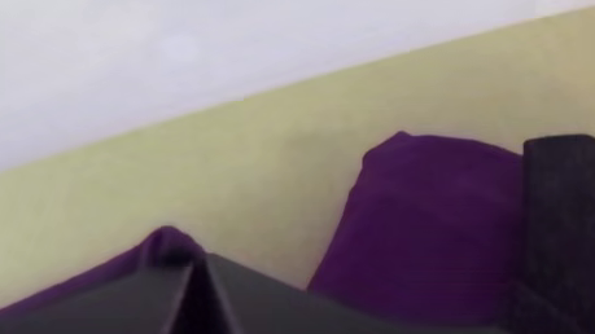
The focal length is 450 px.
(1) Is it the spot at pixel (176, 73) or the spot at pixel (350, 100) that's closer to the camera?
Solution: the spot at pixel (350, 100)
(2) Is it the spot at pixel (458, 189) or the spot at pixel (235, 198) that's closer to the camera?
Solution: the spot at pixel (458, 189)
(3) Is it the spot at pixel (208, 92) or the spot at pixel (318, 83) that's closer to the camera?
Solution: the spot at pixel (318, 83)
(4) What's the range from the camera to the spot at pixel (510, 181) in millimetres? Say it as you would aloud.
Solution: one hundred sixty-seven millimetres
